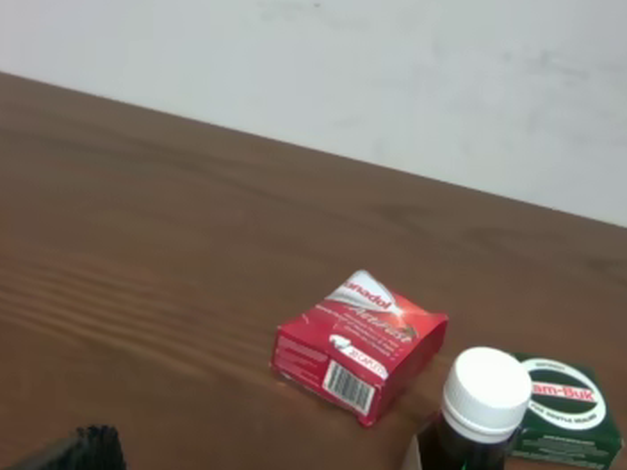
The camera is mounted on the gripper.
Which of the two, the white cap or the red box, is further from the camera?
the red box
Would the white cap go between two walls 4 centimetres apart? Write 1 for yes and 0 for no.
1
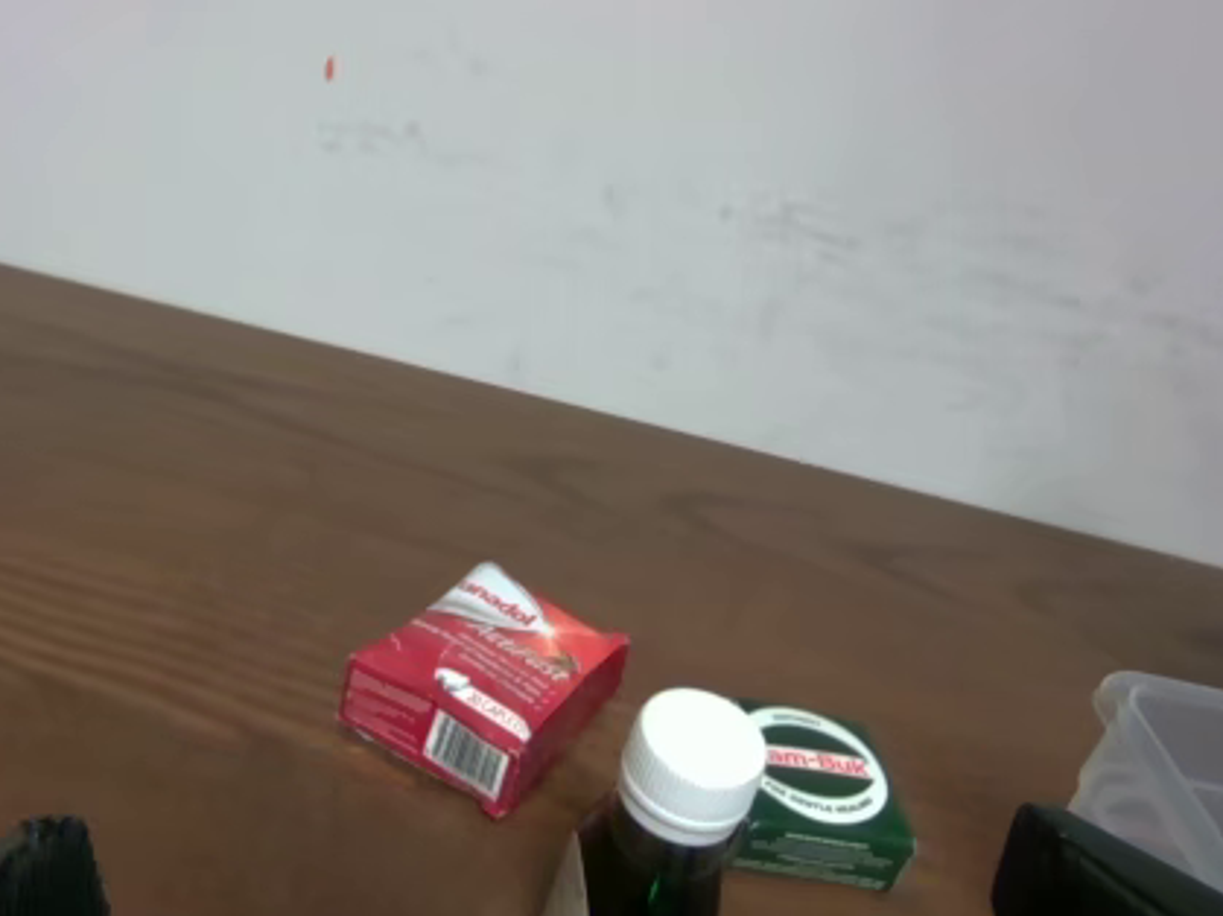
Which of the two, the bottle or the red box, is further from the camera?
the red box
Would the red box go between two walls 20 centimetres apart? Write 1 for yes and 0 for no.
1
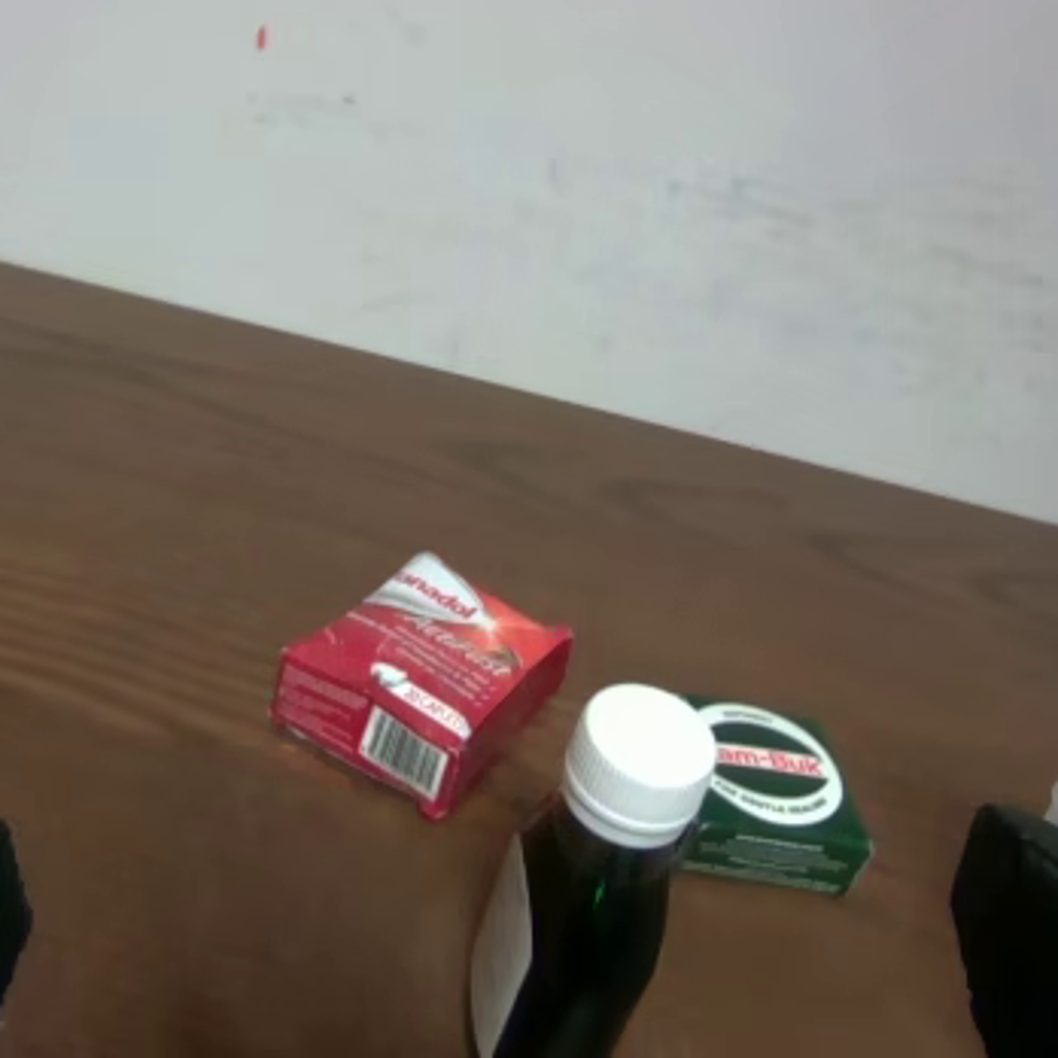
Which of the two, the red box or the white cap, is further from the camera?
the red box
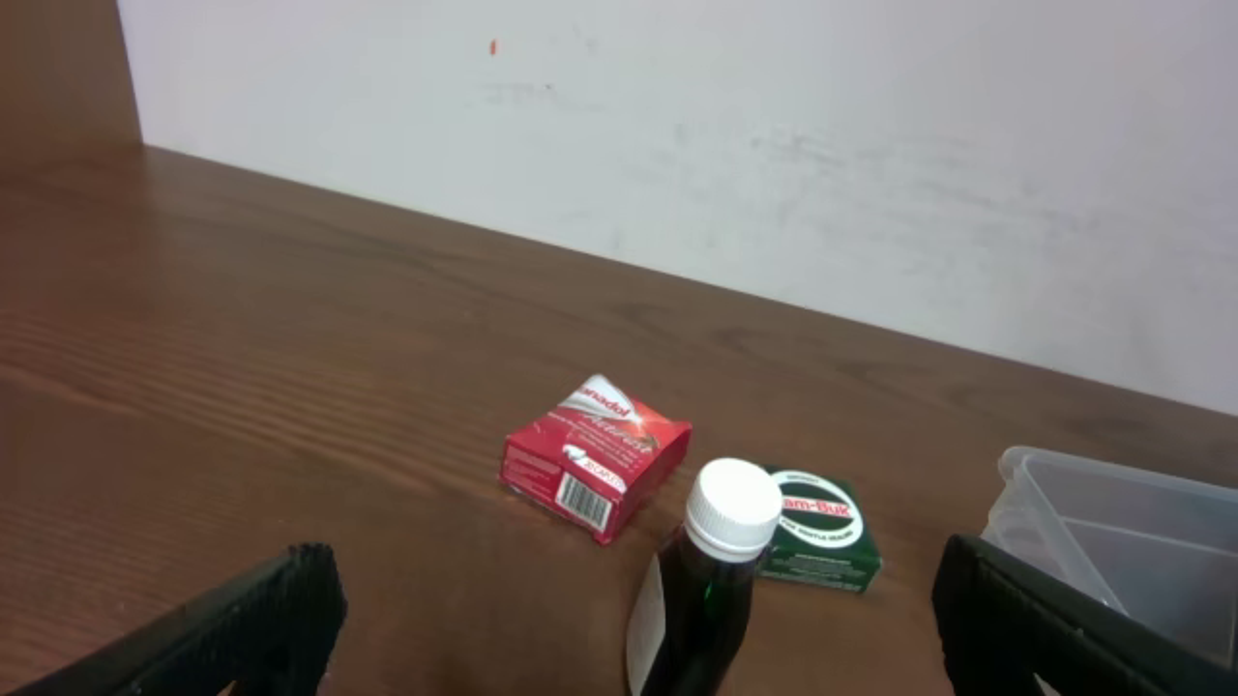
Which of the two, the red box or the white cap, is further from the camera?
the red box
